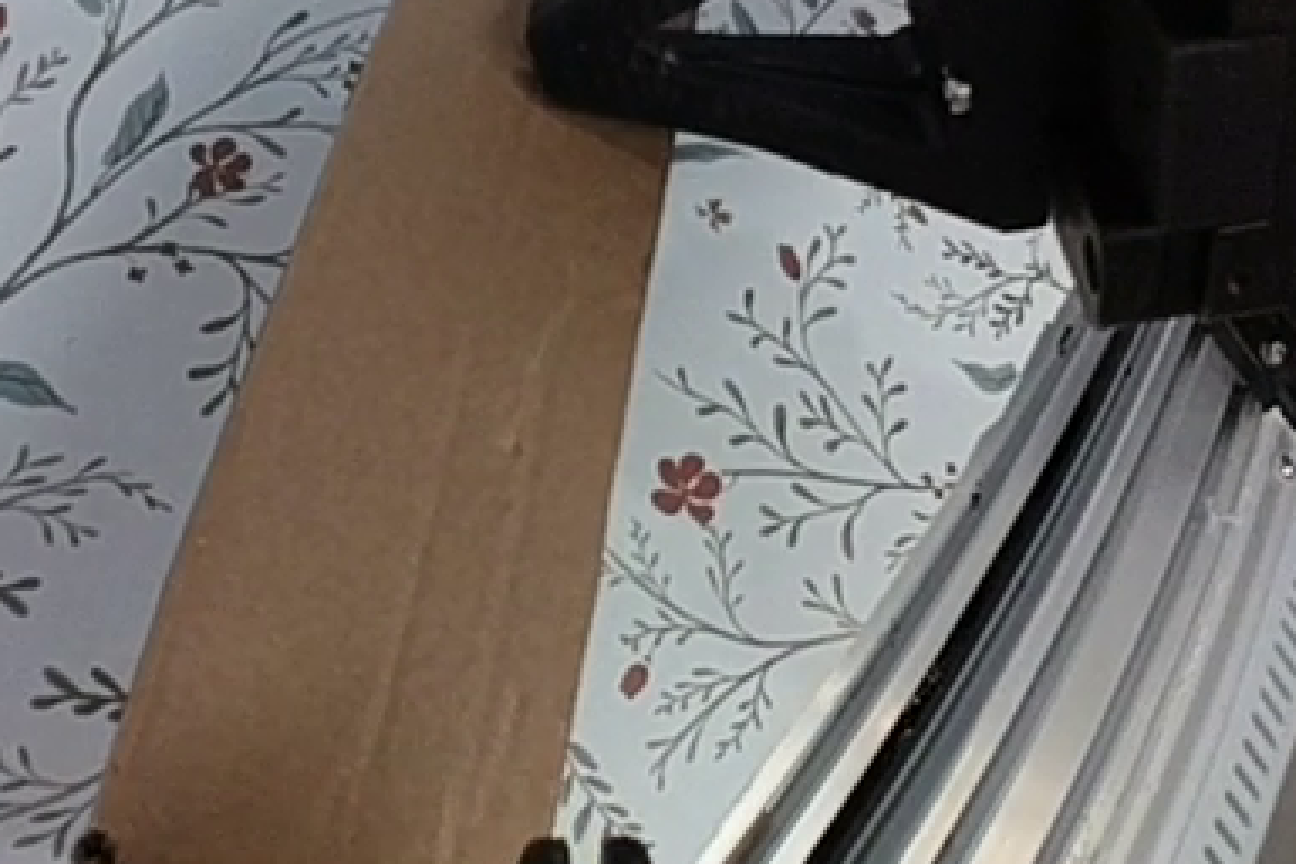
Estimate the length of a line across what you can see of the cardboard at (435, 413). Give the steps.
Actual size ≈ 4.9 cm
Edges: (256, 355), (612, 472)
Size in the image = √((612 - 256)² + (472 - 355)²) = 375 px
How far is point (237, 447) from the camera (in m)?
0.14
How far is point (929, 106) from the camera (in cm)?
16.6
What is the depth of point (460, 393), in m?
0.15
